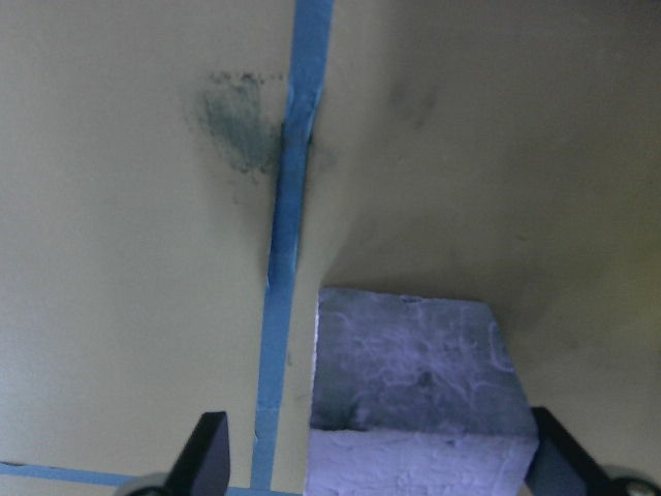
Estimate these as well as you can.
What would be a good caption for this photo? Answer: A purple block sits beside a strip of blue tape, near a gripper's dark fingers.
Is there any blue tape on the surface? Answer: Yes, there is.
Please compute the straight-line distance between the surface at x=639, y=185 and the purple block located at x=418, y=399. Use cm. Answer in JSON. Answer: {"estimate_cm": 9.8}
How far from the camera would you say the surface at x=92, y=195 is (cm)? Answer in JSON. Answer: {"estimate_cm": 15.5}
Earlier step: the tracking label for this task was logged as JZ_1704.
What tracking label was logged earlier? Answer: JZ_1704
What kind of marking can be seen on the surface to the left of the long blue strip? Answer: A dark, greenish-grey smudge
what is distance of the purple block located at x=418, y=399 to the camera
Use cm. Answer in JSON. Answer: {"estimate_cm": 13.0}
